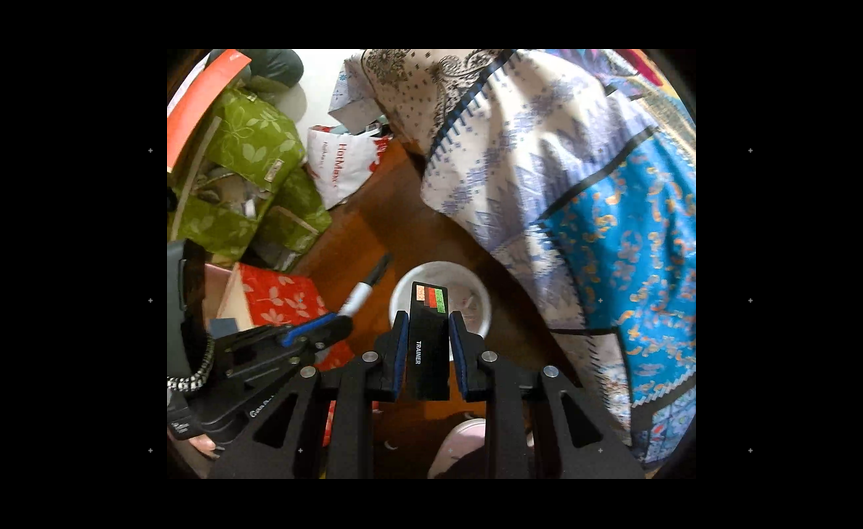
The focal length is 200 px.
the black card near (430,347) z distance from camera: 4.3 in
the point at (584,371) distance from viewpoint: 6.0 in
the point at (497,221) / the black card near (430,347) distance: 5.2 in
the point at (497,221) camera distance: 7.2 in
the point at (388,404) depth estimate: 21.0 in
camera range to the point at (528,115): 4.1 in
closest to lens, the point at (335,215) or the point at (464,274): the point at (464,274)
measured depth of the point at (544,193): 5.3 in
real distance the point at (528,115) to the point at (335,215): 29.7 in
